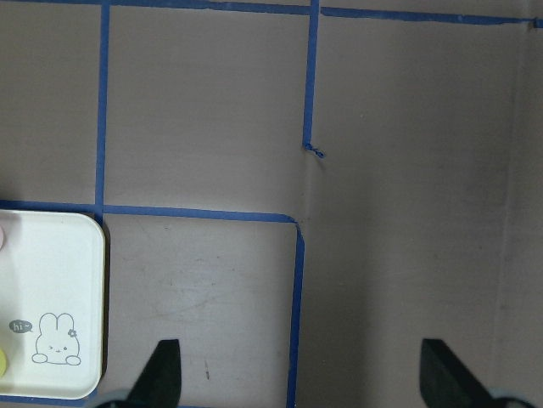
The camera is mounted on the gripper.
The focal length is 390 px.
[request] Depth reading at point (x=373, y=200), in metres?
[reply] 0.464
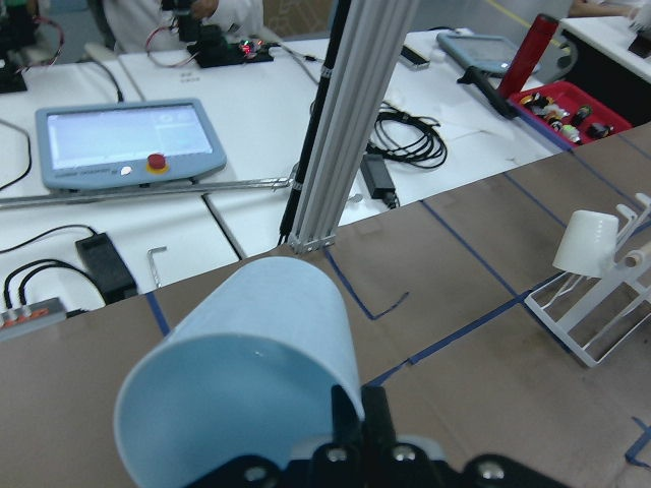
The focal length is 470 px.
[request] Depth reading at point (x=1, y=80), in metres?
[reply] 0.889
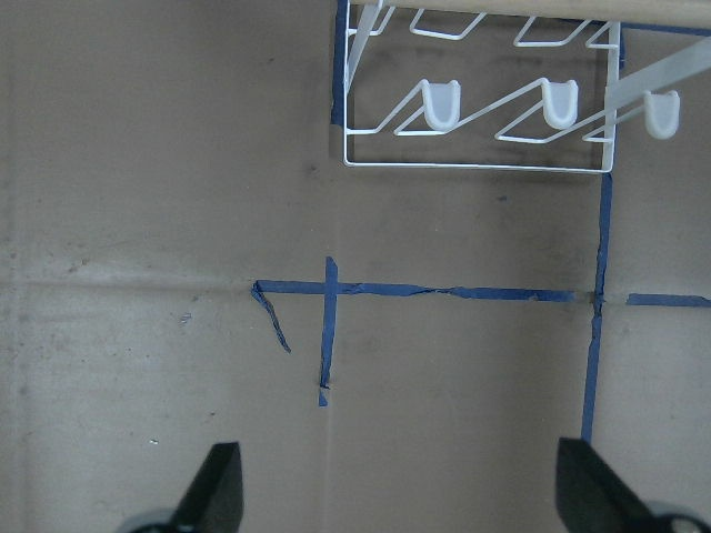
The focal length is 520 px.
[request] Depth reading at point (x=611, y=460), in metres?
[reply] 0.475
